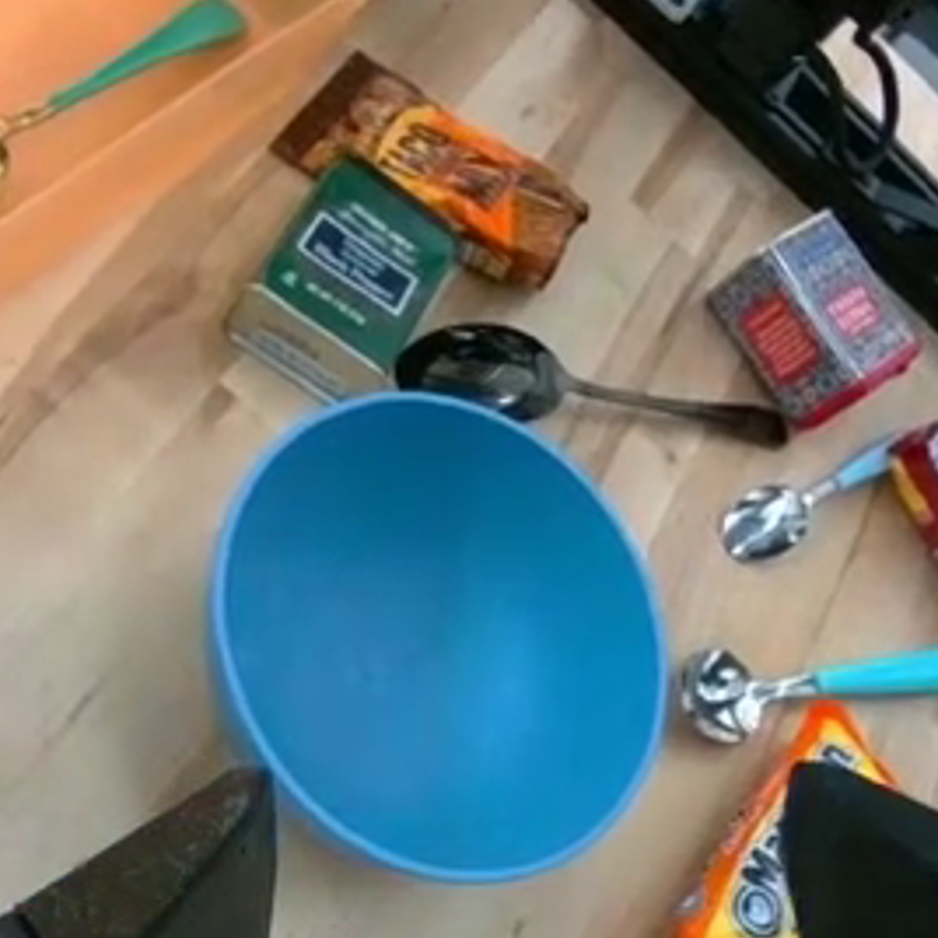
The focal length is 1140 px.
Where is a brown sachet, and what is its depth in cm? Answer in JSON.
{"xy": [488, 187], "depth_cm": 46.0}
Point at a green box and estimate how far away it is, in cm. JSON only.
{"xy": [341, 292], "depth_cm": 40.3}
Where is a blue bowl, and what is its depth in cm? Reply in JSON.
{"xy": [442, 666], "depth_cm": 40.0}
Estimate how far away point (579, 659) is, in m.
0.387
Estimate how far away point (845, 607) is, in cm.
52.0
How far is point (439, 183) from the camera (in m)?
0.456
